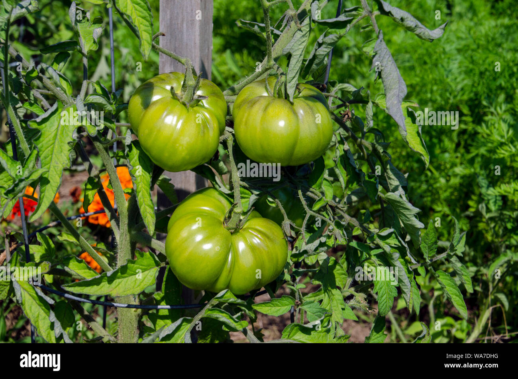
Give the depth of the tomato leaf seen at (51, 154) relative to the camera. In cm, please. 47 centimeters
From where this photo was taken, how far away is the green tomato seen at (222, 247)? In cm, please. 51 centimeters
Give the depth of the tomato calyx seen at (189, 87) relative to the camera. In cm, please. 51 centimeters
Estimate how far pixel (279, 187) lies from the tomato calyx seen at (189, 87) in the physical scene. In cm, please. 11 centimeters
